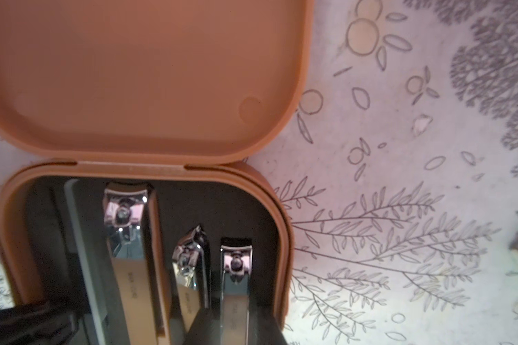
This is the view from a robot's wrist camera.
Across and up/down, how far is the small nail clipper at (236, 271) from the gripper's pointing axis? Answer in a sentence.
Aligning the claw with the small nail clipper at (236, 271) in the tool frame takes 0.001 metres to the right and 0.022 metres up.
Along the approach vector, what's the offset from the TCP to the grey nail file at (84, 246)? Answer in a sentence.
Along where the gripper points, the separation between its tips and the grey nail file at (84, 246) is 0.010 metres.
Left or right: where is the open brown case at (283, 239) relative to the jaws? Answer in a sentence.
From the hand's current position, the open brown case at (283, 239) is to the right.
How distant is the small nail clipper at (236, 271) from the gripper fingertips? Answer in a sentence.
The gap between the jaw tips and the small nail clipper at (236, 271) is about 0.023 metres.
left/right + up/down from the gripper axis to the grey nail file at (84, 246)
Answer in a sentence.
Aligning the claw with the grey nail file at (84, 246) in the end effector's frame takes 0.059 metres to the left and 0.029 metres up.
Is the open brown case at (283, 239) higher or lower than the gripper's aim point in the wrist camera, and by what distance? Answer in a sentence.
The gripper's vertical error to the open brown case at (283, 239), expressed in its own frame, is 0.039 metres up.
